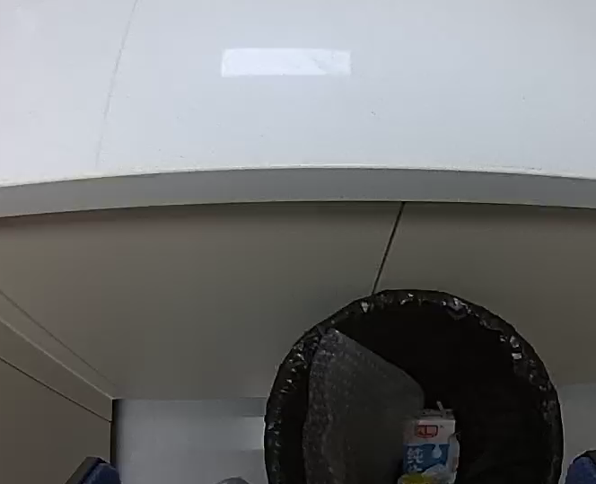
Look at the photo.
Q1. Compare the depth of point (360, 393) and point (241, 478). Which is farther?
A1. Point (241, 478).

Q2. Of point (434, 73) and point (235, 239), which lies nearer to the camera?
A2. Point (434, 73).

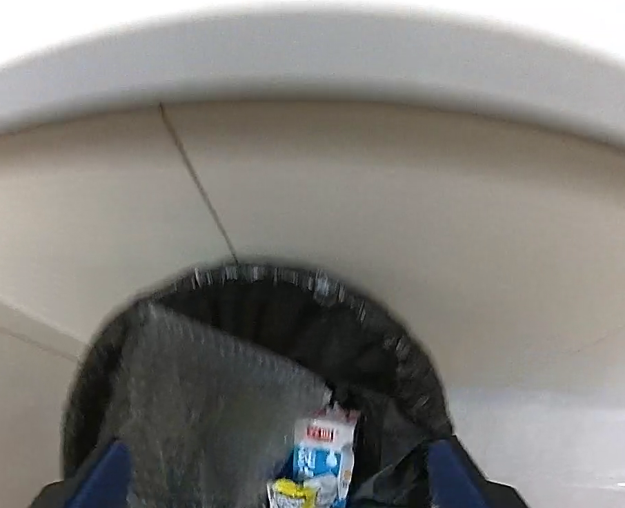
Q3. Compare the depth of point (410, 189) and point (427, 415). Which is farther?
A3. Point (427, 415).

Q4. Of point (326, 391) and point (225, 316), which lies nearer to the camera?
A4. Point (225, 316).

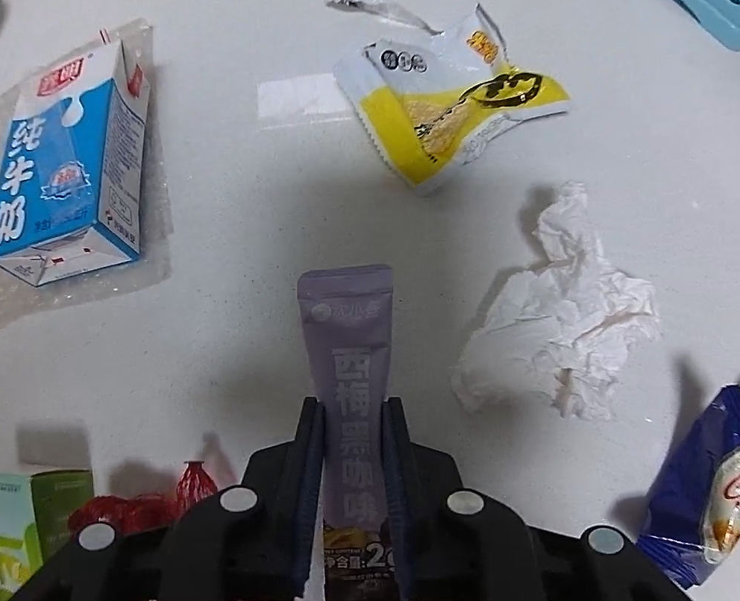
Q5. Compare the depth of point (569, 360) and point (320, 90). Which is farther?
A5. Point (320, 90).

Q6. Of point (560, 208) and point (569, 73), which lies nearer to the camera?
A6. Point (560, 208).

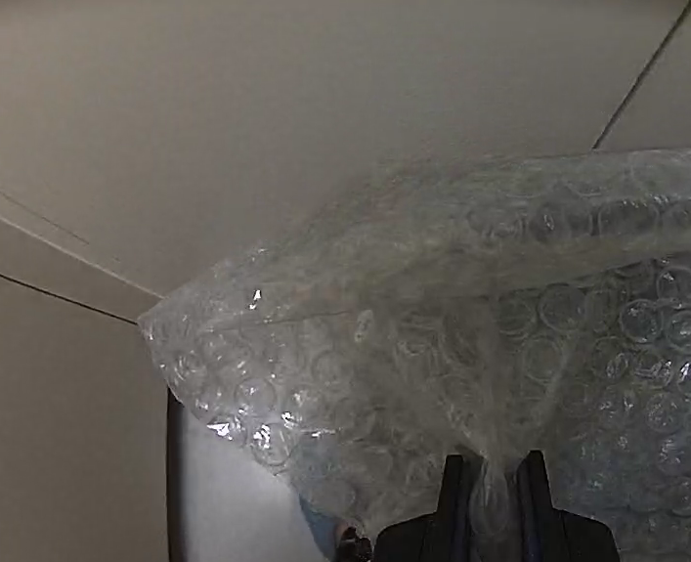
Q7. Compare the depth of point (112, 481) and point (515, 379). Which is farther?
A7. Point (112, 481).

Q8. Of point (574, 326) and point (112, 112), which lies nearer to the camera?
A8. Point (574, 326).

